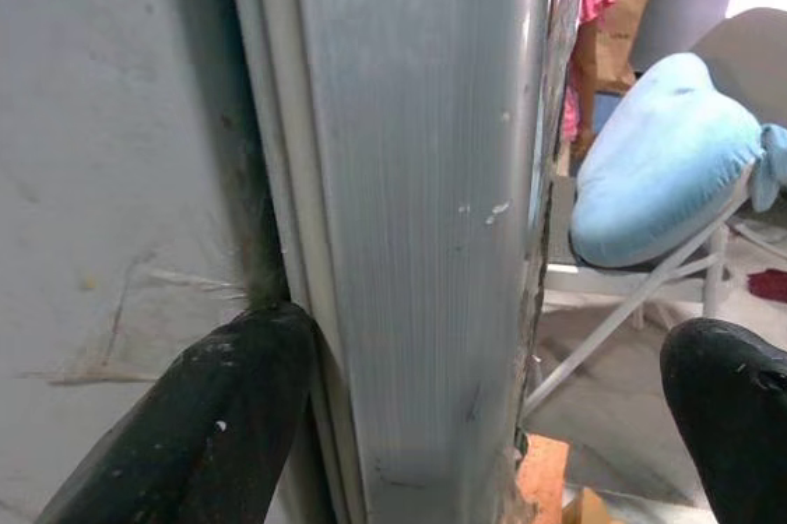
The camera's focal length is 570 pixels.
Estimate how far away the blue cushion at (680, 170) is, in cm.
75.6
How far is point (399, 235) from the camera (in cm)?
8.2
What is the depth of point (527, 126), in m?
0.071
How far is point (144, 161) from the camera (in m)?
0.075
